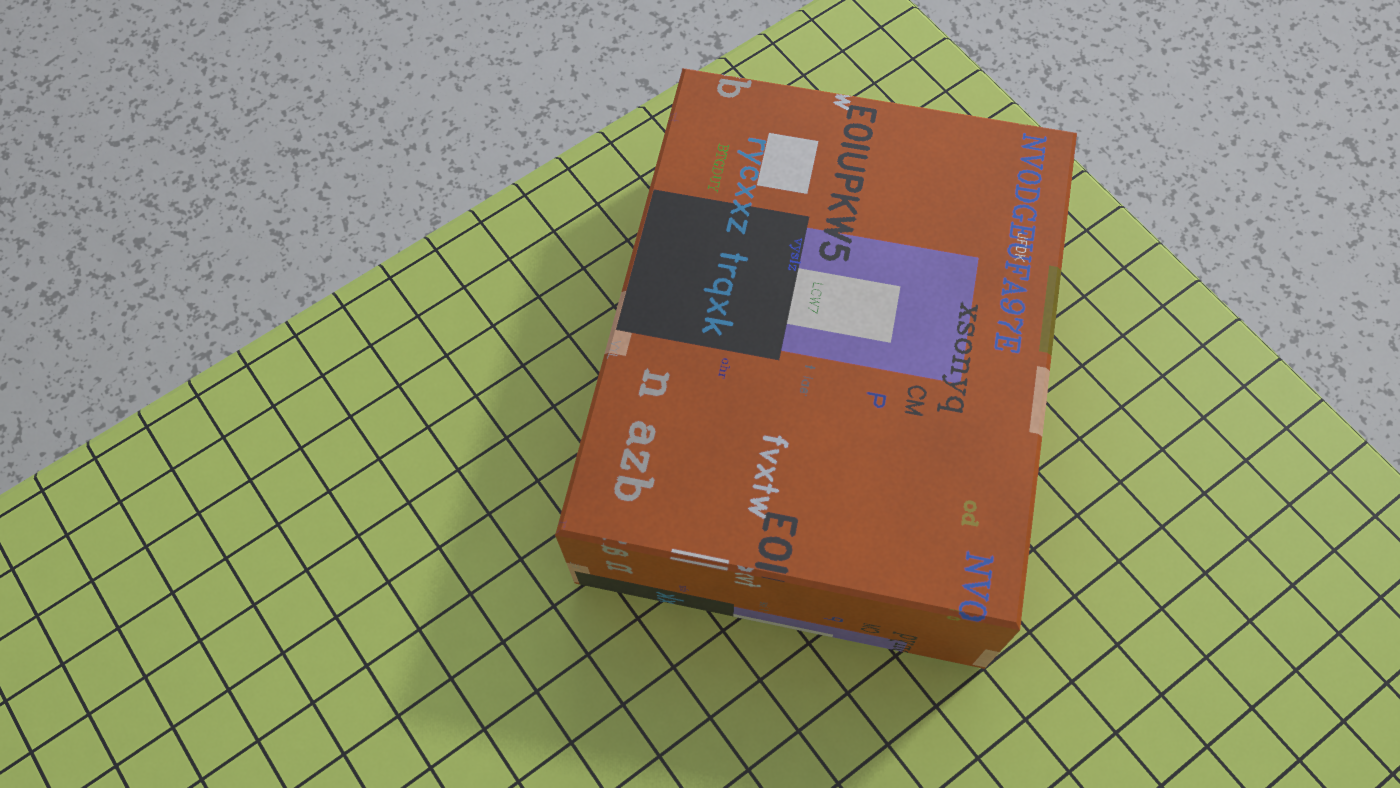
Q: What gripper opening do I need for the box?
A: A grasp on the box requires a jaw opening of about 66mm.
